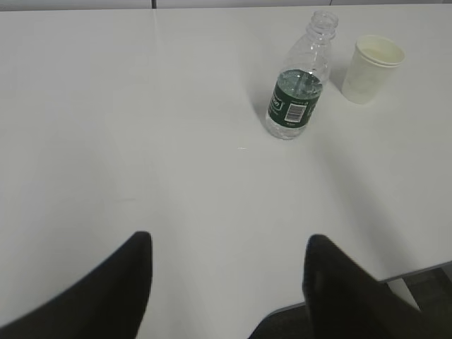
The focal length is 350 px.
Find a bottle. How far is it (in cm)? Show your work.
Pixel: (304, 77)
Edges: (277, 136), (331, 13)
Apparent size = sqrt((331 - 277)**2 + (136 - 13)**2) = 134 px
True size ~ 15.4 cm
Depth = focal length * true size / apparent size = 350 * 15.4 / 134 = 40.2 cm
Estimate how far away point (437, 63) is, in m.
0.635
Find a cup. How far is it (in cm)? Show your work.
Pixel: (377, 56)
Edges: (353, 56), (385, 82)
Apparent size = sqrt((385 - 353)**2 + (82 - 56)**2) = 41 px
True size ~ 5.8 cm
Depth = focal length * true size / apparent size = 350 * 5.8 / 41 = 49.5 cm
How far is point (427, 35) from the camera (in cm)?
69.2
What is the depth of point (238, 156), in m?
0.439
